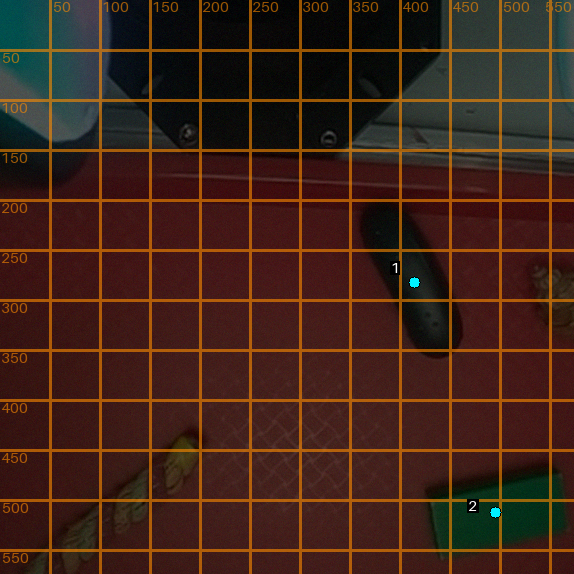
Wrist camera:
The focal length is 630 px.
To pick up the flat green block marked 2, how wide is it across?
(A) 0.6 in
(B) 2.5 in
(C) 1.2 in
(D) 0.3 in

C

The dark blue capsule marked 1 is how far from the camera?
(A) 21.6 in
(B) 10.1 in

B

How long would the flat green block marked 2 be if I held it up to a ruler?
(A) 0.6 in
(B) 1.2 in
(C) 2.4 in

C

